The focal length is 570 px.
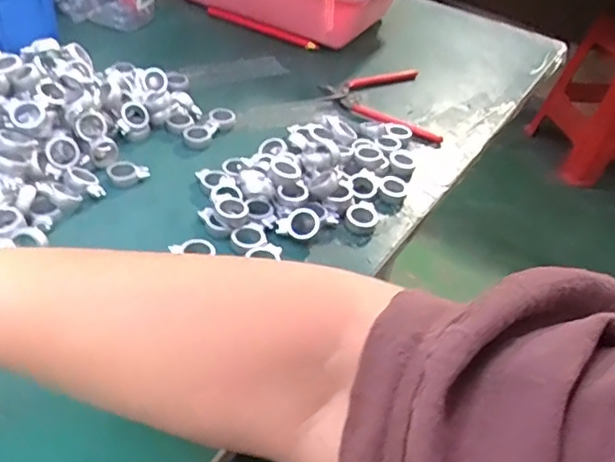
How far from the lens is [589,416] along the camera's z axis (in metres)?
0.17

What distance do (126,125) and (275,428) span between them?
361mm

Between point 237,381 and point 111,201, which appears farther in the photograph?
point 111,201

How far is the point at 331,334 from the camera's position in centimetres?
22.5

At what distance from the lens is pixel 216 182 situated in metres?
0.47

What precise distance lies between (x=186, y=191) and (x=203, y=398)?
0.897ft

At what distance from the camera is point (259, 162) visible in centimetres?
48.2

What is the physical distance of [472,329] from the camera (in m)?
0.19

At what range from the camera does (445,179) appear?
1.782ft

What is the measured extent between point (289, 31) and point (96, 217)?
1.212ft

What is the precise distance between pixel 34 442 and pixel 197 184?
24.2cm

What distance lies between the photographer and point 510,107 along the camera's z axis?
0.66 m

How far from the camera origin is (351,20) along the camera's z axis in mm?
684

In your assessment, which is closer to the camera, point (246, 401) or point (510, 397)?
point (510, 397)

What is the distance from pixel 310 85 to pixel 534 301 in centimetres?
48.0

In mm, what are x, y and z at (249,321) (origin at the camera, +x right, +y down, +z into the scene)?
(-23, 36, 228)

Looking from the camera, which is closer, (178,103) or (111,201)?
(111,201)

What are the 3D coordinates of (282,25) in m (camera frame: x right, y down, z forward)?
(-0.030, -0.244, 0.692)

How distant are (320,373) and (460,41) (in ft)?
2.17

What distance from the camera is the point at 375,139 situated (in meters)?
0.56

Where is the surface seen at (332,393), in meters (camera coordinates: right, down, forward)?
(0.010, 0.064, 0.226)

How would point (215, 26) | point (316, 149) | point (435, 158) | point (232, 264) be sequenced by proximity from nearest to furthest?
point (232, 264) < point (316, 149) < point (435, 158) < point (215, 26)

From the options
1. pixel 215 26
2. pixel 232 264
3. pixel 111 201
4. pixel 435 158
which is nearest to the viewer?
pixel 232 264
